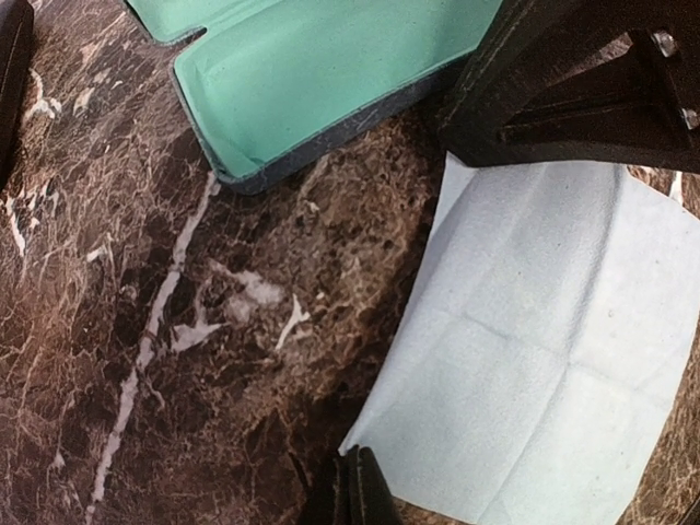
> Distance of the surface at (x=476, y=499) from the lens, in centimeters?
Looks like 9.9 centimeters.
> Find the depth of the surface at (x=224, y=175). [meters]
The surface at (x=224, y=175) sits about 0.109 meters away.
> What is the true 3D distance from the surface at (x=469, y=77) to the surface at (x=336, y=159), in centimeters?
It comes to 5.3 centimeters.
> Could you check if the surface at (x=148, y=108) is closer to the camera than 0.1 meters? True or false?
False
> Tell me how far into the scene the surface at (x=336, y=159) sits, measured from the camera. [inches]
That's 4.8 inches.
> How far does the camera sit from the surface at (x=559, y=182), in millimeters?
111 millimeters or so.
